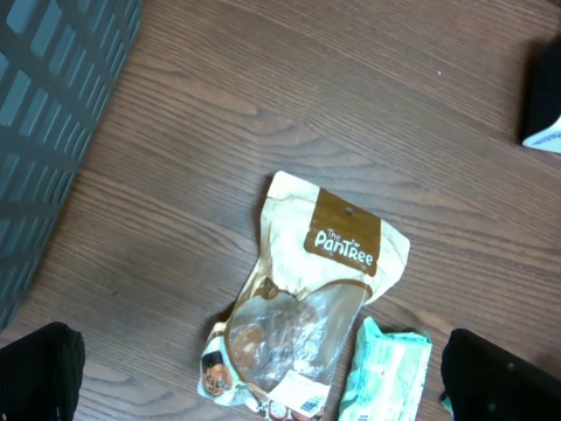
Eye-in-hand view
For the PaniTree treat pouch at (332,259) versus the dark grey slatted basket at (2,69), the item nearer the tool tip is the dark grey slatted basket.
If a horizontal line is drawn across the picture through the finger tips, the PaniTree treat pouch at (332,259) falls above it.
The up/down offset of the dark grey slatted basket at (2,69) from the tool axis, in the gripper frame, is 2.2 inches up.
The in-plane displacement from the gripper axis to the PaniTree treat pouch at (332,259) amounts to 2.5 inches right and 4.4 inches down.
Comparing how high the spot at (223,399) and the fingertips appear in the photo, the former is lower.
